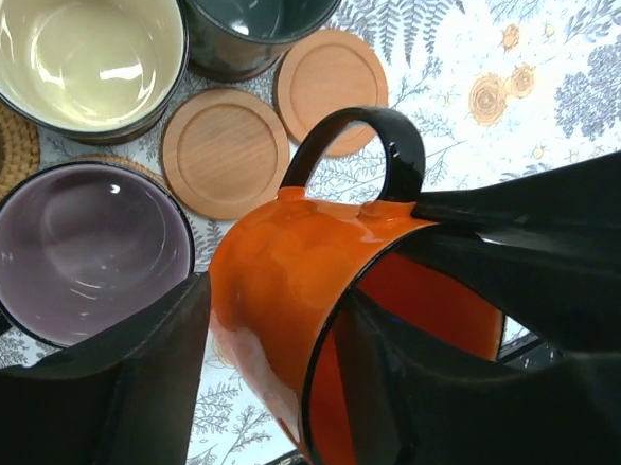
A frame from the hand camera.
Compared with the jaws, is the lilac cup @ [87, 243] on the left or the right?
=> left
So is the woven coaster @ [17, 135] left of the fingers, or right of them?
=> left
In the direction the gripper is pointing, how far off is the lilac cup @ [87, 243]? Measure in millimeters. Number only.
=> 81
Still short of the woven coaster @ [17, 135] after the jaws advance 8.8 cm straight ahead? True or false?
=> true
